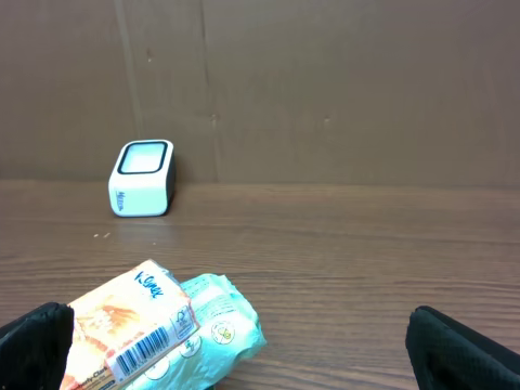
State whether the orange Kleenex tissue pack seen at (x=137, y=321) appears to the right or left of the fingertips in the image.
Left.
Compared with the orange Kleenex tissue pack seen at (x=137, y=321), is the teal pack seen at (x=228, y=340) further right or left in the photo?
Right.
Retreating from the teal pack seen at (x=228, y=340): gripper down or up in the image?
Up.
